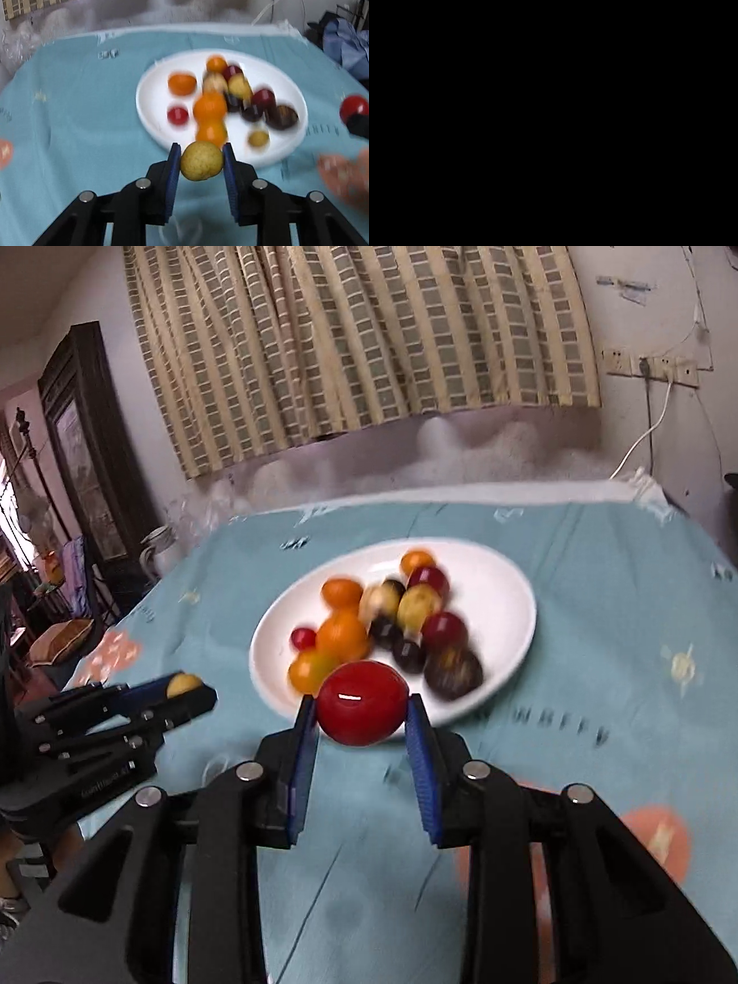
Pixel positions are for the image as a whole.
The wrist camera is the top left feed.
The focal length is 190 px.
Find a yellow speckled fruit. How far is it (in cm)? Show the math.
Location: (201, 161)
Edges: (201, 140), (201, 180)
Size in the image = 180 - 140 = 40 px
Real size ≈ 2.4 cm
Depth = focal length * real size / size in the image = 190 * 2.4 / 40 = 11.4 cm
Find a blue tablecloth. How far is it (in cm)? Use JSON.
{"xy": [77, 103], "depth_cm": 26.9}
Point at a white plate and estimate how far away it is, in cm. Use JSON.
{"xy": [151, 94], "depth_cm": 28.0}
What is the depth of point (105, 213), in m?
0.061
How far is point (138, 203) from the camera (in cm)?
6.3
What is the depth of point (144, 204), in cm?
6.7
